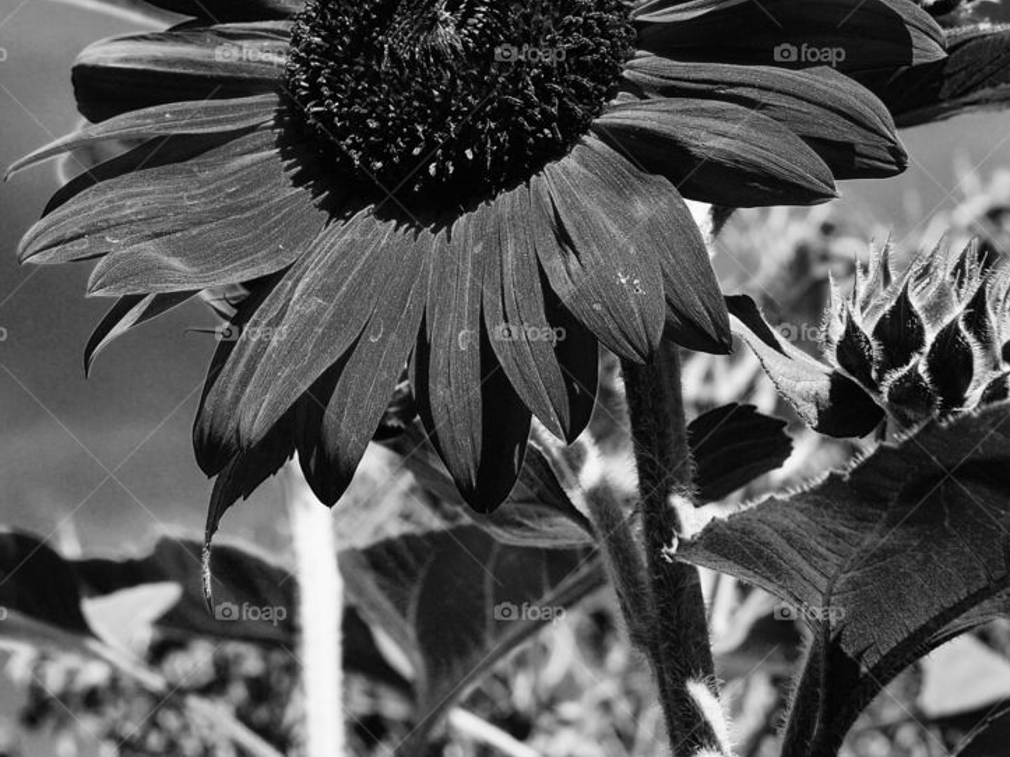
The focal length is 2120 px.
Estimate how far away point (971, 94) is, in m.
0.33
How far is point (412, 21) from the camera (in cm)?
36.7
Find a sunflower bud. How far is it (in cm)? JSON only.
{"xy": [921, 342], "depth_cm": 30.9}
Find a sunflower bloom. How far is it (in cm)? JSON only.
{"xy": [484, 73], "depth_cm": 35.3}
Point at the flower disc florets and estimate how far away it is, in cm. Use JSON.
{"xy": [461, 43], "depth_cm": 36.2}
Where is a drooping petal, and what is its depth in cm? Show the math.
Position in the image: (805, 30)
Endpoints: (640, 35), (939, 27)
Apparent span = √((939 − 640)² + (35 − 27)²) = 299 px
True span ≈ 4.3 cm
Distance = focal length × true span ÷ apparent span = 2120 × 4.3 ÷ 299 = 30.5 cm
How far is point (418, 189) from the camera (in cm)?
33.9
